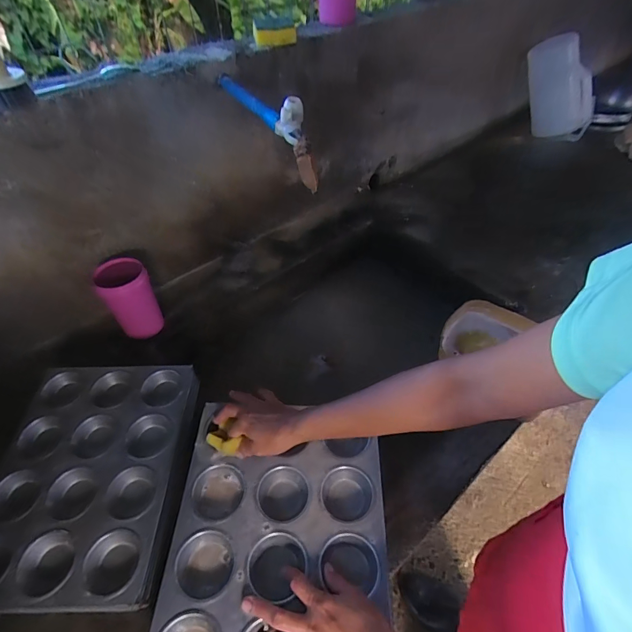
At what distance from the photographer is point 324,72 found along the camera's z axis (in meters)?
0.834

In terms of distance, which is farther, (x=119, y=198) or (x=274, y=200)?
(x=274, y=200)

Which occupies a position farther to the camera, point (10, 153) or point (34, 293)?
point (34, 293)

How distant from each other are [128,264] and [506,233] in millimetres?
890

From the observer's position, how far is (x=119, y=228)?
0.716 meters

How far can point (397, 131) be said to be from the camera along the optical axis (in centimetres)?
110.2

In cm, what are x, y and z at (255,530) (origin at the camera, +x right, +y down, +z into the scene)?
(-7.5, 26.6, 46.8)

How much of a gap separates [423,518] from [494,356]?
0.963 feet

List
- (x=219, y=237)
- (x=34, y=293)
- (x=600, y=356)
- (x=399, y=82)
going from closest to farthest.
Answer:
(x=600, y=356), (x=34, y=293), (x=219, y=237), (x=399, y=82)

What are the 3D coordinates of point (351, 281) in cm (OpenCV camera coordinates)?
(8.4, -8.2, 90.3)

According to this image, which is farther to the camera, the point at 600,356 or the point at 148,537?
the point at 148,537

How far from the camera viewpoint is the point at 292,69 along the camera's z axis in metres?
0.776

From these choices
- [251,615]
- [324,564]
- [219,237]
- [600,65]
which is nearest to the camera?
[251,615]

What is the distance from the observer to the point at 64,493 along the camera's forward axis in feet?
1.648

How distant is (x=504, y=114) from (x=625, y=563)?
1.497m

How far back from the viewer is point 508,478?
1251 mm

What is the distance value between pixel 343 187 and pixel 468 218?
1.150ft

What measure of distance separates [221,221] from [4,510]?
0.620m

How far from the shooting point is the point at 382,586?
1.397 feet

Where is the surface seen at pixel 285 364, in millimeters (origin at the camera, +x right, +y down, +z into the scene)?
(-64, 102, 795)

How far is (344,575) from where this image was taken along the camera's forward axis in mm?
445

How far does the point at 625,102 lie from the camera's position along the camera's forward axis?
1348mm

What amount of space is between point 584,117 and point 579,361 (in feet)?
4.557
